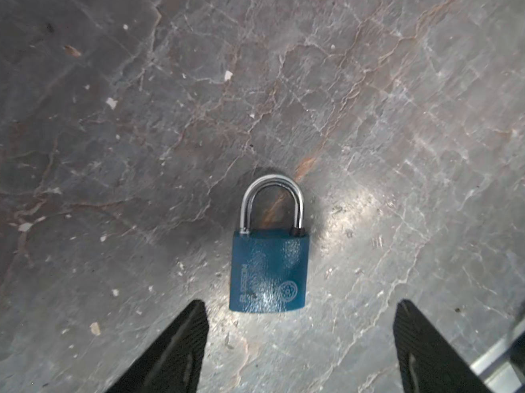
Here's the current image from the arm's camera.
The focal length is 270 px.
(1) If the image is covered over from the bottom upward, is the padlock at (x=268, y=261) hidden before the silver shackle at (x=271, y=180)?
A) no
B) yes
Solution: B)
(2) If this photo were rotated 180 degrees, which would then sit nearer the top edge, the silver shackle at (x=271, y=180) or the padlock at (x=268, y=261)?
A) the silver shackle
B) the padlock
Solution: B)
